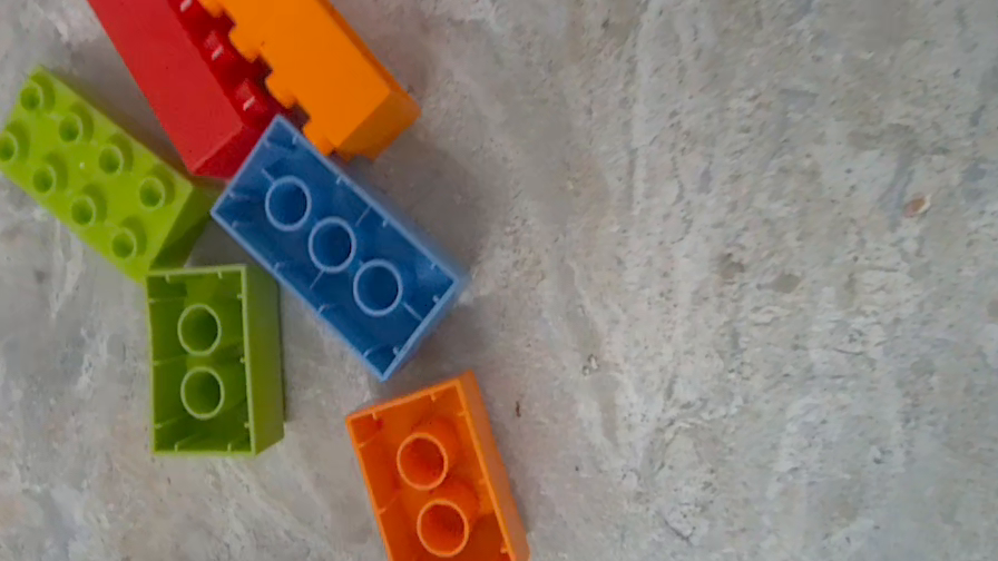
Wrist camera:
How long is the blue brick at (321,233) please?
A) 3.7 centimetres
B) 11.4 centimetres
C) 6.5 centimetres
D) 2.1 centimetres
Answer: C
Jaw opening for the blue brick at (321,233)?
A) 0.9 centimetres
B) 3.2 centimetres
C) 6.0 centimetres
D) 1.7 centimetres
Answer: B
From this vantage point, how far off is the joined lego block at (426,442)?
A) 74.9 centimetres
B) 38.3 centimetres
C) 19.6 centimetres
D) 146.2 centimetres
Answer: C
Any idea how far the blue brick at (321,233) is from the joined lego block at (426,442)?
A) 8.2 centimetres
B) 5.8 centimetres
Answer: B
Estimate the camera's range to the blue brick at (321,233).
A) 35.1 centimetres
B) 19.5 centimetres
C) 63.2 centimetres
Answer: B
